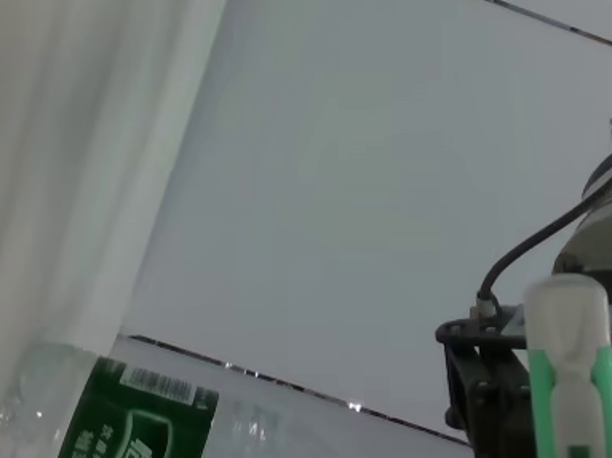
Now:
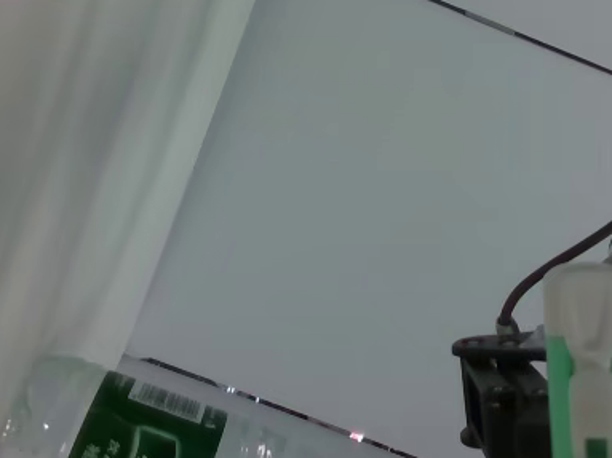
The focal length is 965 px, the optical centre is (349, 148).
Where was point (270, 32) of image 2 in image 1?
[250, 9]
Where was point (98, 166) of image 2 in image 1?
[78, 157]
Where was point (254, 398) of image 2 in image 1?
[253, 373]
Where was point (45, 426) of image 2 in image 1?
[38, 414]
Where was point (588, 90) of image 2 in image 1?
[570, 55]
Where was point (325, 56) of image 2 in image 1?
[306, 31]
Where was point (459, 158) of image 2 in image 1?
[443, 128]
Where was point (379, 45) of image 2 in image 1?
[360, 18]
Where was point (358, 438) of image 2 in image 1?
[356, 407]
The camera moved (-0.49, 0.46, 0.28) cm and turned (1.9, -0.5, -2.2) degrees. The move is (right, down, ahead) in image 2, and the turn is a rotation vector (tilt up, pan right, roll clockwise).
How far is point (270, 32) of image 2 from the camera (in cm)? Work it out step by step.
In image 1: (250, 9)
Lens distortion: small
With the camera's turn undone = (250, 9) rotated by (-1.9, 0.5, 2.2) degrees = (264, 38)
Parallax in x = 264 - 270 = -6 px, too small to triangulate
Estimated depth ≈ 81.2 cm
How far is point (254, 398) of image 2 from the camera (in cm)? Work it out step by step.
In image 1: (253, 373)
Lens distortion: small
With the camera's turn undone = (253, 373) rotated by (-1.9, 0.5, 2.2) degrees = (251, 403)
Parallax in y = 403 - 398 = 5 px, too small to triangulate
Estimated depth ≈ 89.8 cm
